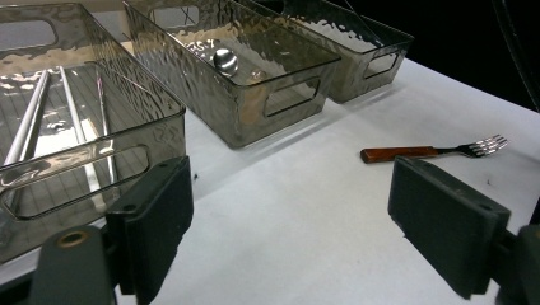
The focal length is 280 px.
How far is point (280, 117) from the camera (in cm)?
31.0
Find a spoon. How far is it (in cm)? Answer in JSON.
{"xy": [226, 60], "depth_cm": 39.5}
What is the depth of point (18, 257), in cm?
18.2
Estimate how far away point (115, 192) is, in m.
0.204
